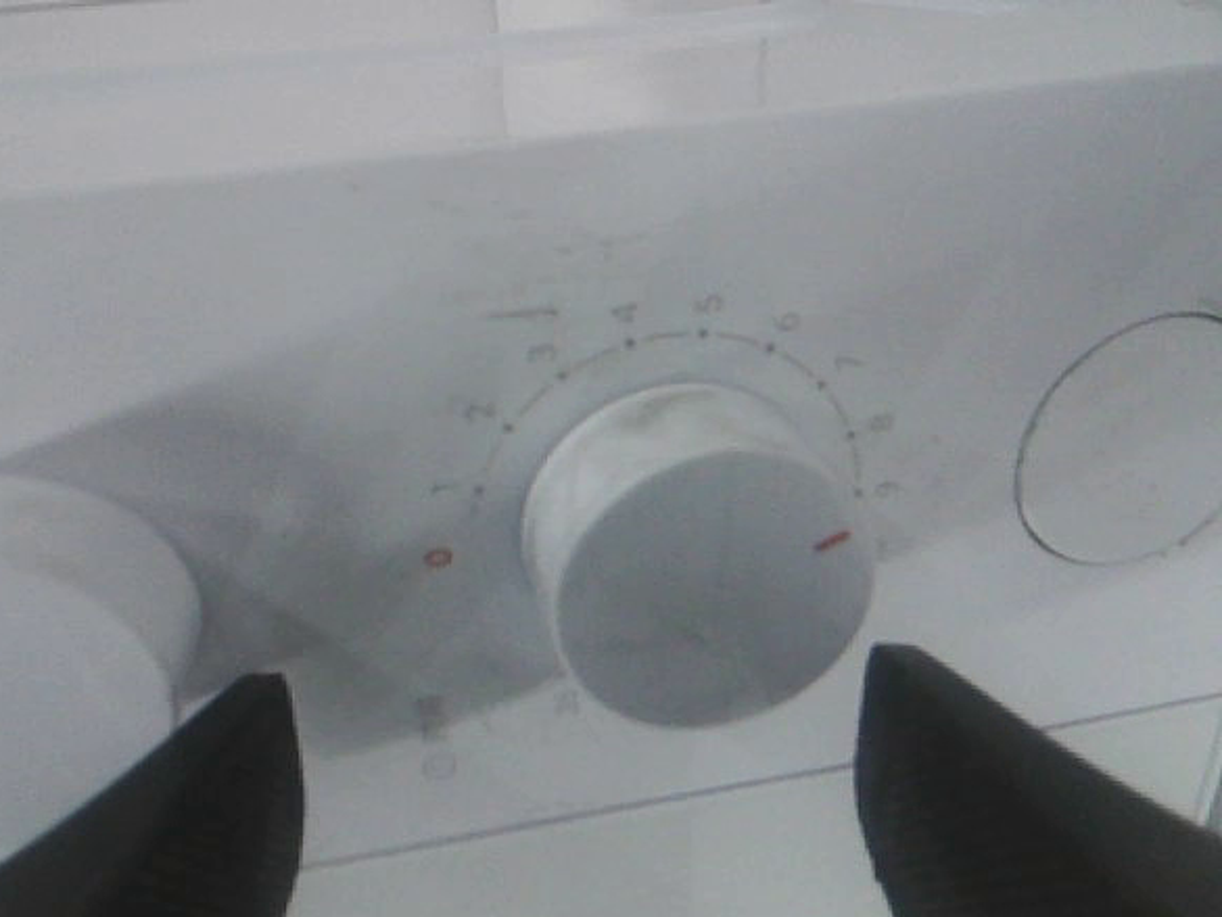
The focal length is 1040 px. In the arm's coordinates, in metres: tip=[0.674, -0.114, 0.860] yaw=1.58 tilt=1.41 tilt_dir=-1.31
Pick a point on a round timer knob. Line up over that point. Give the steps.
Round timer knob: pixel (700, 554)
Where the gripper would land: (636, 723)
Offset right in the image ≈ -0.002 m
Offset up in the image ≈ 0.024 m
Image right, in the arm's axes = (cos(yaw), sin(yaw)) = (cos(1.58), sin(1.58)) = (-0.009, 1.000)
Image up, in the arm's axes = (-sin(yaw), cos(yaw)) = (-1.000, -0.009)
Move = offset right × image right + offset up × image up = -0.002 × (-0.009, 1.000) + 0.024 × (-1.000, -0.009) = (-0.024, -0.002) m
Goal = tip + move = (0.674, -0.114) + (-0.024, -0.002) = (0.650, -0.116) m
Distance to move = √((-0.024)² + (-0.002)²) = 0.024 m
Lined up already (within 0.02 m)? 0.024 ≥ 0.02, so no
